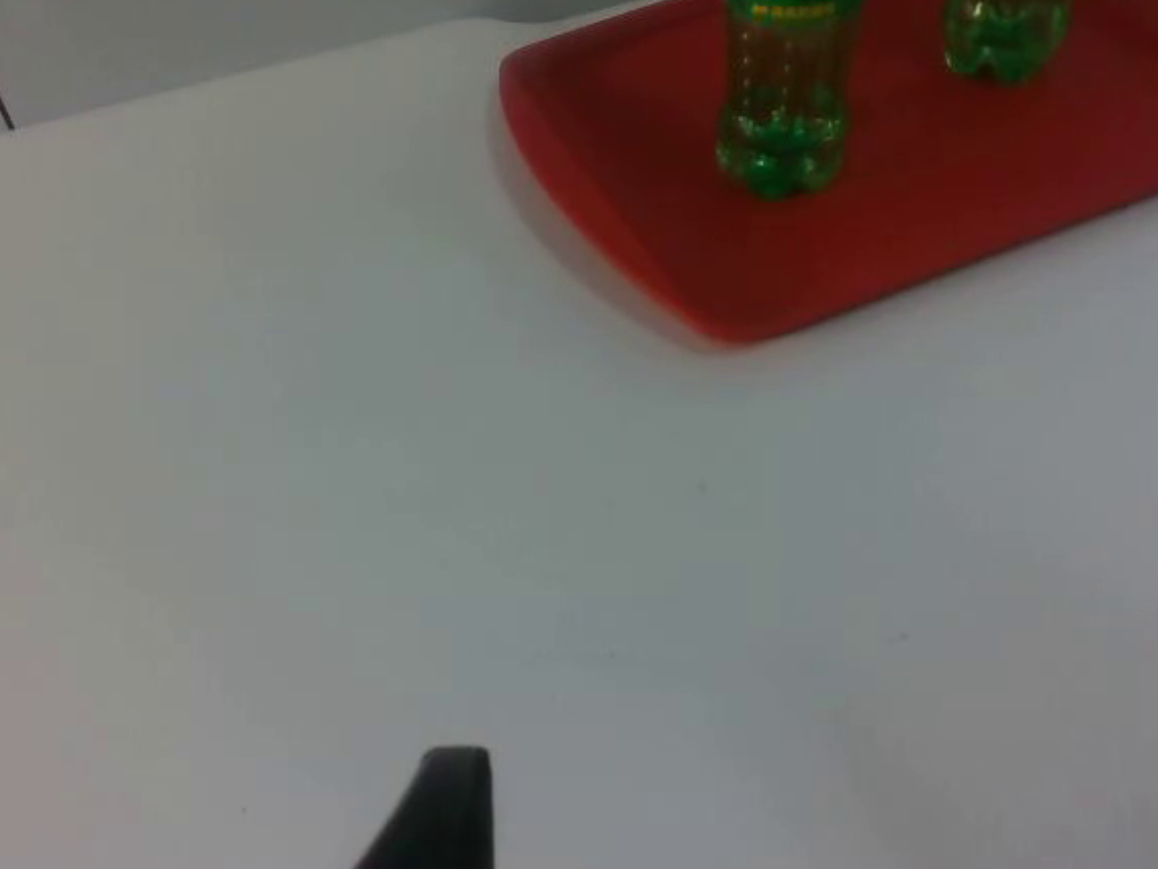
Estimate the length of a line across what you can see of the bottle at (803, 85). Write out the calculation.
Real span: about 5.3 cm
Opposite edges: (729, 82), (845, 87)
Apparent span = sqrt((845 - 729)^2 + (87 - 82)^2) = 116 px
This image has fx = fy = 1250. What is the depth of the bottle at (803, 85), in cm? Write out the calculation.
Distance from the camera = focal length * real span / apparent span = 1250 * 5.3 / 116 = 57.1 cm
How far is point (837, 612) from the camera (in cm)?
46.5
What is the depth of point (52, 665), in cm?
47.9
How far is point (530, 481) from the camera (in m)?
0.52
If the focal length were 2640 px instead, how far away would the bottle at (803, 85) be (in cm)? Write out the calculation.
Distance from the camera = focal length * real span / apparent span = 2640 * 5.3 / 116 = 120.6 cm
